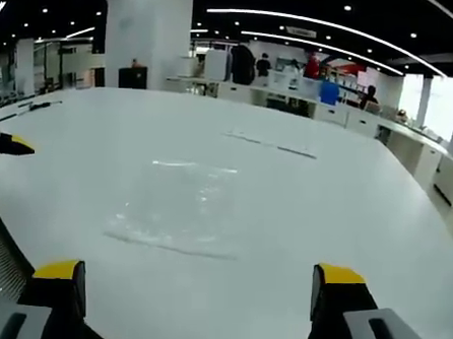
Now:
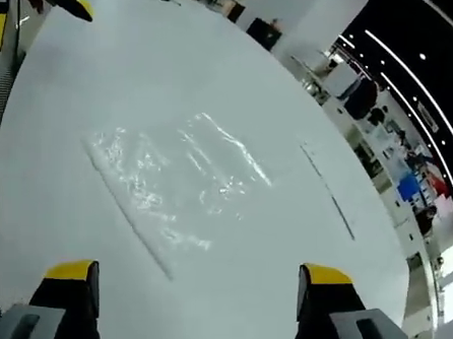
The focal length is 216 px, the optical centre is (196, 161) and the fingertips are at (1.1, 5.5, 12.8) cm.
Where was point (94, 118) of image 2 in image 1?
[96, 212]
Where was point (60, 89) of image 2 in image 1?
[53, 213]
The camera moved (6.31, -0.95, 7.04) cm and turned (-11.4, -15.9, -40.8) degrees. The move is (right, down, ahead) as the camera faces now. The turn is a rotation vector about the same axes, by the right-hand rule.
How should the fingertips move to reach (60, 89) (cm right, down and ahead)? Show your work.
In image 1: (53, 213)
Lens distortion: significant, but it mostly cancels in the depth
Corrected for the turn = (53, 213) rotated by (11.4, 15.9, 40.8) degrees = (137, 95)
Disparity in x = 137 - 60 = 77 px
Pixels from centre = 137 - 196 = -59 px
Depth = (focal length · move right - pixels from centre · move ahead) / disparity = (216 · 6.31 - (-59) · 7.04) / 77 = (1362.96 - (-415.36)) / 77 = 1778.32 / 77 = 23.1 cm
Right of the camera ≈ -17.9 cm
Down from the camera ≈ -9.4 cm
Offset = (right, down, depth) - fingertips = (-17.9, -9.4, 23.1) - (1.1, 5.5, 12.8) = (-19.0, -14.9, 10.3) cm
Would closing now pinch that exact spot? no
